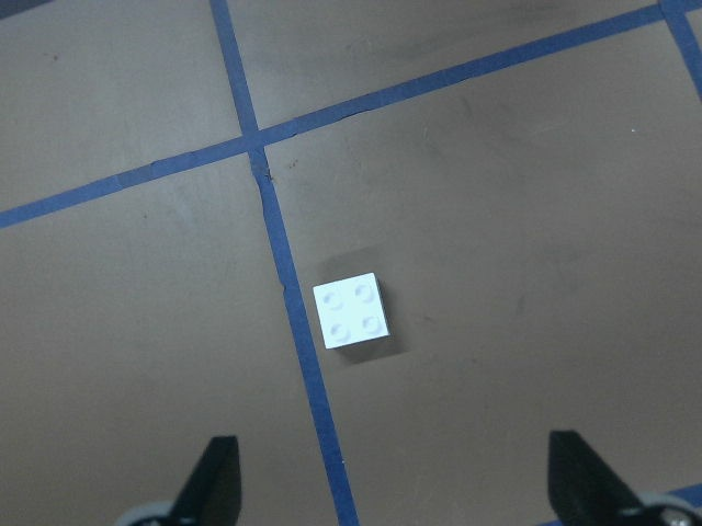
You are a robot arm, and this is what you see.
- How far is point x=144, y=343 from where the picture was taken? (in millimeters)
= 284
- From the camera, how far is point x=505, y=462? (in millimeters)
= 250
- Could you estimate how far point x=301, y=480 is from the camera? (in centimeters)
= 26.2
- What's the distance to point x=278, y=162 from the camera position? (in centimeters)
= 28.8
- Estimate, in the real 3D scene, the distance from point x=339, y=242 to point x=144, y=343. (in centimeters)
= 12.2
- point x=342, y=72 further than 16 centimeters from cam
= Yes.
